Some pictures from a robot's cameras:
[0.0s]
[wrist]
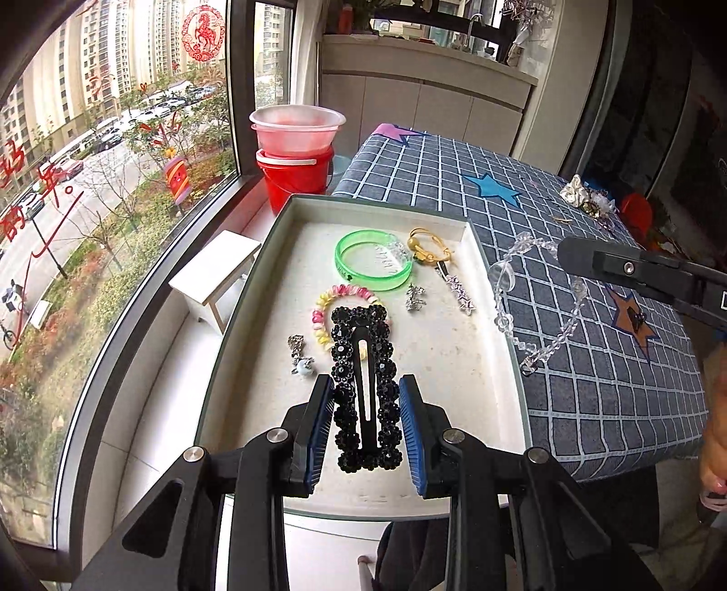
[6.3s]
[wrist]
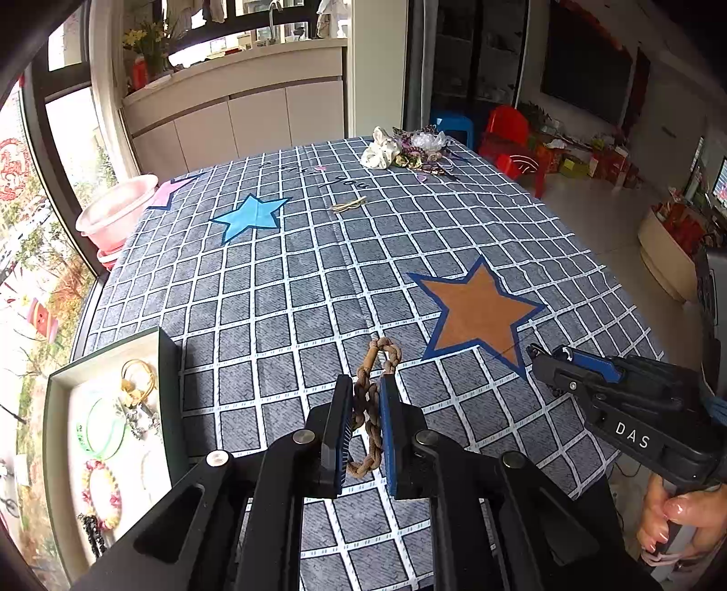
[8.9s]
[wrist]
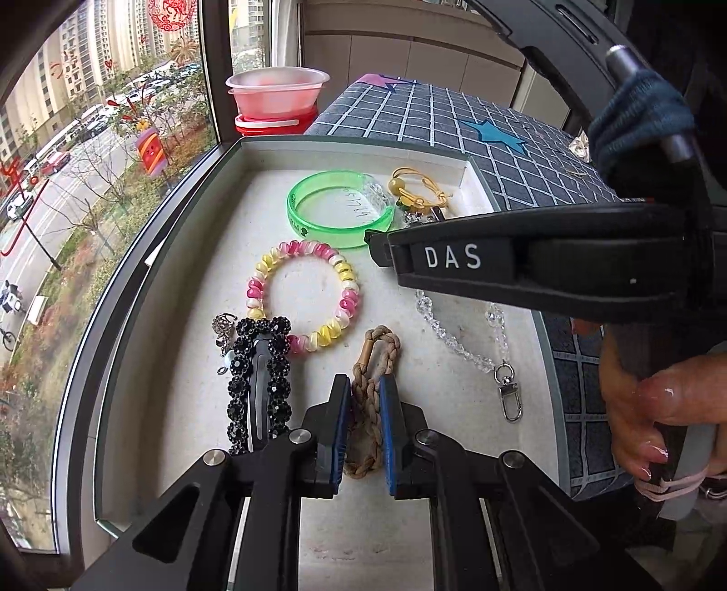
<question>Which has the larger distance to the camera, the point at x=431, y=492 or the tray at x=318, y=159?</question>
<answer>the tray at x=318, y=159</answer>
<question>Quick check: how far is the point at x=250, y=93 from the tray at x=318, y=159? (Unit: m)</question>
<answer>0.821 meters</answer>
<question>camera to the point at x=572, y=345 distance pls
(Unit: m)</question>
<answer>0.159 meters</answer>
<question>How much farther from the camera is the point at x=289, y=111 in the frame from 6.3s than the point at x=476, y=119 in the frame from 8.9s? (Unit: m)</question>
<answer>0.707 meters</answer>
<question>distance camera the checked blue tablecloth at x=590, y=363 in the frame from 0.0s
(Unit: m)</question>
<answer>0.231 meters</answer>
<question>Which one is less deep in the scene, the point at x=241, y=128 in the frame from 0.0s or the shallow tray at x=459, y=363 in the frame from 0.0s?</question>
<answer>the shallow tray at x=459, y=363 in the frame from 0.0s</answer>
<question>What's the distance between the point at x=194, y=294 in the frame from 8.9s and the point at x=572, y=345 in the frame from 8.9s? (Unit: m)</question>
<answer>0.253 meters</answer>
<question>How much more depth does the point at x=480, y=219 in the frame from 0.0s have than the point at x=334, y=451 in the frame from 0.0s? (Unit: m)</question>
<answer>0.199 meters</answer>
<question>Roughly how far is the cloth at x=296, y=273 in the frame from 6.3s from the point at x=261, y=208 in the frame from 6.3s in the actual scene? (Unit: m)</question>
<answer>0.164 meters</answer>
